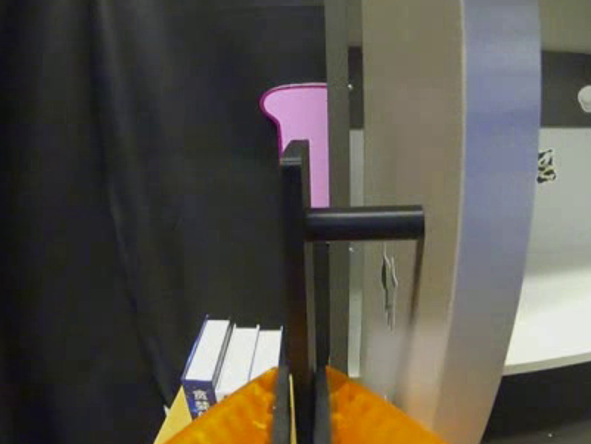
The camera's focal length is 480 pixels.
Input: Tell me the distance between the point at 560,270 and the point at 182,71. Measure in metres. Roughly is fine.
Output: 0.59 m.
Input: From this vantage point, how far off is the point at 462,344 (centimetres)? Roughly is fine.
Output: 11 cm.
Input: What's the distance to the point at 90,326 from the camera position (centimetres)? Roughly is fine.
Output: 65 cm.
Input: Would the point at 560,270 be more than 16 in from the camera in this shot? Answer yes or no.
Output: Yes.
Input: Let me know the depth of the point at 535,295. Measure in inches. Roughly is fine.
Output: 18 in.
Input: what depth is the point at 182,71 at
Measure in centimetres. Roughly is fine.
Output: 62 cm.
